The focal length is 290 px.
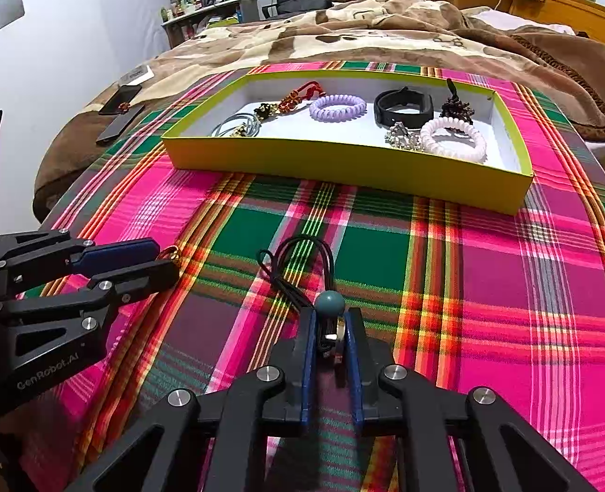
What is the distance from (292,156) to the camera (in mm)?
183

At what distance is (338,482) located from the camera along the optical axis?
0.084m

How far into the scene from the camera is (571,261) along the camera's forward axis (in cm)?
11.9

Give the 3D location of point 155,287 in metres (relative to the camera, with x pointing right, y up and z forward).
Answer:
(-0.084, -0.023, 0.147)

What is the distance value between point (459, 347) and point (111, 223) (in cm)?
26.5

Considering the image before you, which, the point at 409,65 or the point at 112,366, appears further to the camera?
the point at 409,65

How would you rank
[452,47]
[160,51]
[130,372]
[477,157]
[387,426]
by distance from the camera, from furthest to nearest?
[160,51] > [452,47] > [477,157] > [130,372] > [387,426]

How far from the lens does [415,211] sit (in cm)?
16.5

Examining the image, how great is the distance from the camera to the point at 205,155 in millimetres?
212

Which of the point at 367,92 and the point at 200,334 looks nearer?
the point at 200,334

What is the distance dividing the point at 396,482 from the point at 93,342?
13.1 cm

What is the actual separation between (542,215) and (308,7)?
2483mm

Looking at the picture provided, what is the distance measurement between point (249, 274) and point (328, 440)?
9.4 cm

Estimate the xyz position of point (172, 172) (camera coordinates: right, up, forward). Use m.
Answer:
(-0.120, 0.067, 0.241)

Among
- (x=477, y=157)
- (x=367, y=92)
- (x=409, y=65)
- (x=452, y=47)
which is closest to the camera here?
(x=477, y=157)

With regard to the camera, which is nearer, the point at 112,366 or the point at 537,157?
the point at 112,366

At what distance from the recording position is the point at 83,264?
13.3cm

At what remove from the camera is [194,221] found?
19.0 cm

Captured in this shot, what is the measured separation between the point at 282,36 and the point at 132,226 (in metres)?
0.890

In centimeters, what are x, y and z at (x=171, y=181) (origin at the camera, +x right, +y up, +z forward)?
(-11.5, 5.5, 23.0)

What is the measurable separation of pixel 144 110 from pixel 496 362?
78.5 centimetres

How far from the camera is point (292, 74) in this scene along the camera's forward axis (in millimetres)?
282

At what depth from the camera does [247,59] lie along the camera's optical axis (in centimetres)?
66.6
